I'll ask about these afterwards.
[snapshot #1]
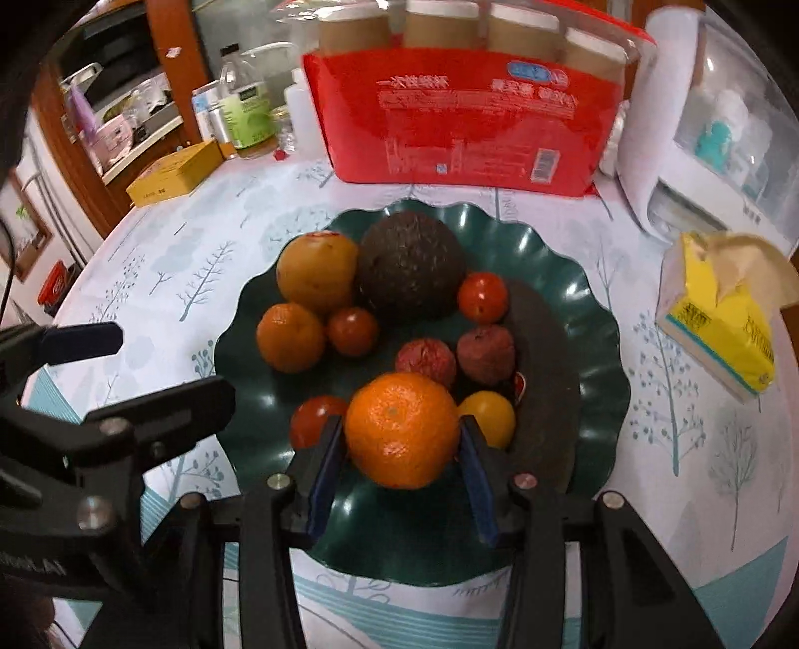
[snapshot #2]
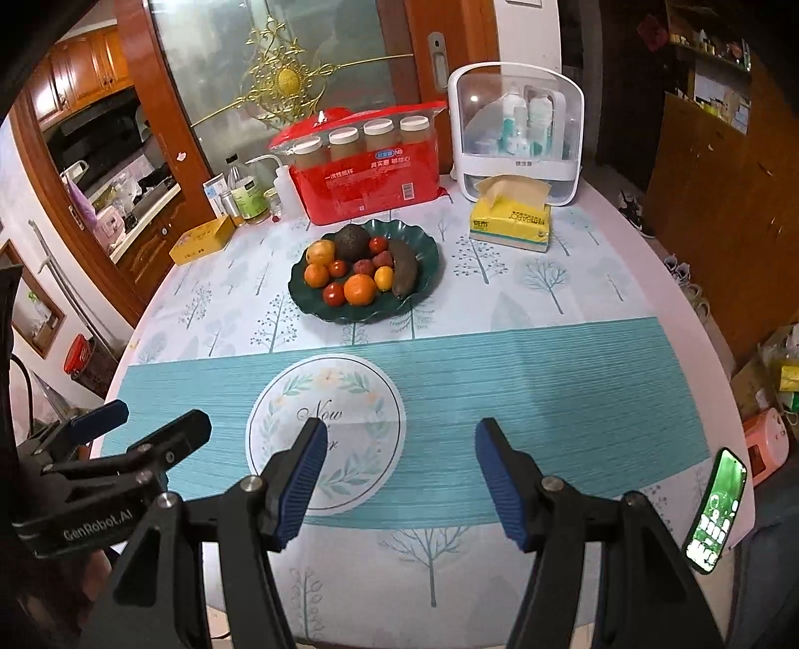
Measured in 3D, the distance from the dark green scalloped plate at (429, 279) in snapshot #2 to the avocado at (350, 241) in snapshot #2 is 14.3cm.
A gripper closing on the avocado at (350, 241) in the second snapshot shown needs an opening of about 5.5cm.
